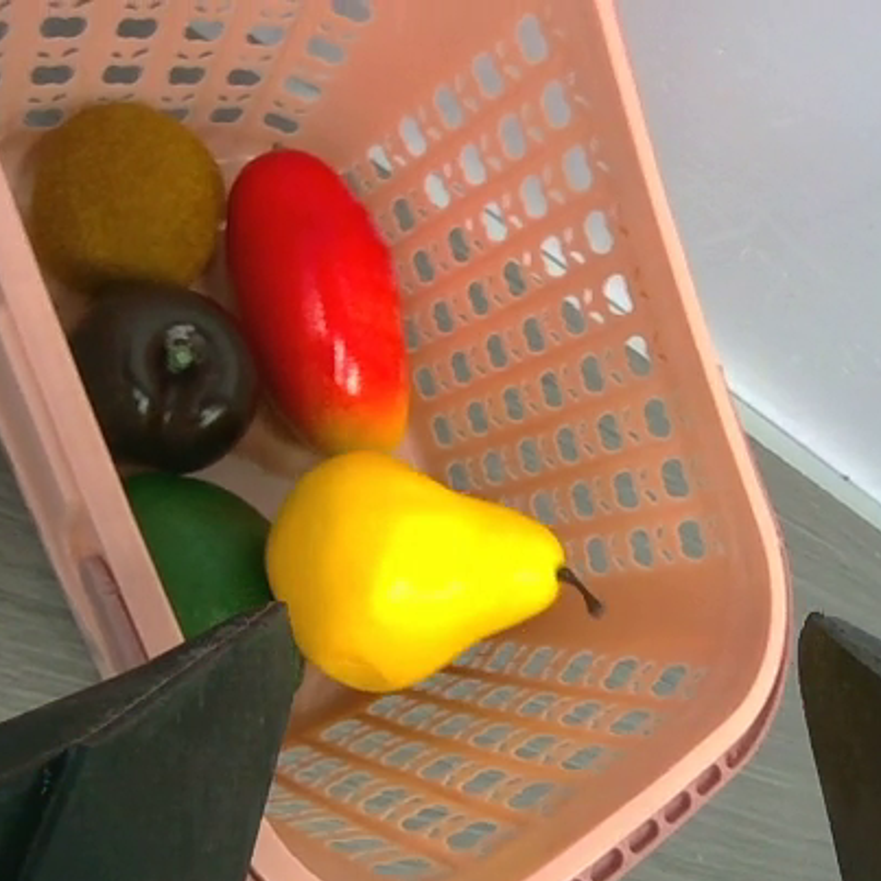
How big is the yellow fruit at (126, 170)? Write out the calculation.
True span ~ 6.0 cm
Opposite edges: (126, 103), (126, 278)
Span in pixels = 278 - 103 = 175 px
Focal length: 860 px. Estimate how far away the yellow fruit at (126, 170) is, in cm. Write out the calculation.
Distance from the camera = focal length * true span / span in pixels = 860 * 6.0 / 175 = 29.5 cm
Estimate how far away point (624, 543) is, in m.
0.323
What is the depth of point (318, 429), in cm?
32.2
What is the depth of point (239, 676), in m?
0.122
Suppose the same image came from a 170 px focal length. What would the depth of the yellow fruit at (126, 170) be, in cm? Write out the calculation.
Distance from the camera = focal length * true span / span in pixels = 170 * 6.0 / 175 = 5.8 cm
